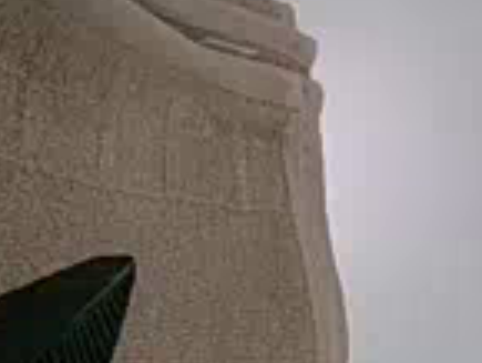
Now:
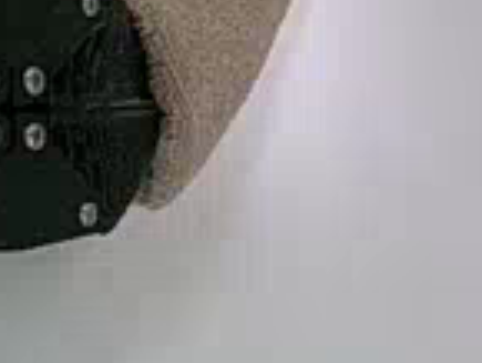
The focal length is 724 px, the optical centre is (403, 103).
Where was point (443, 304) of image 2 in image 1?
out of view
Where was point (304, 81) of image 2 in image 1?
[412, 239]
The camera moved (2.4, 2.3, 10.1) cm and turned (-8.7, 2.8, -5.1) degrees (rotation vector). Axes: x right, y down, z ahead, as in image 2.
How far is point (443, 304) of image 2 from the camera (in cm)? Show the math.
In image 1: out of view, so can't triangulate
Depth ~ 33.3 cm
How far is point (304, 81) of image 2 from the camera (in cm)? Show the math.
In image 1: (412, 239)
Lens distortion: small
With the camera's turn undone = (412, 239) rotated by (8.7, -2.8, 5.1) degrees = (370, 126)
Parallax in x = 370 - 304 = 66 px
Pixels from centre = 370 - 403 = -33 px
Depth = (focal length * move right - pixels from centre * move ahead) / parallax = (724 * 2.4 - (-33) * 10.1) / 66 = (1737.6 - (-333.3)) / 66 = 2070.9 / 66 = 31.4 cm
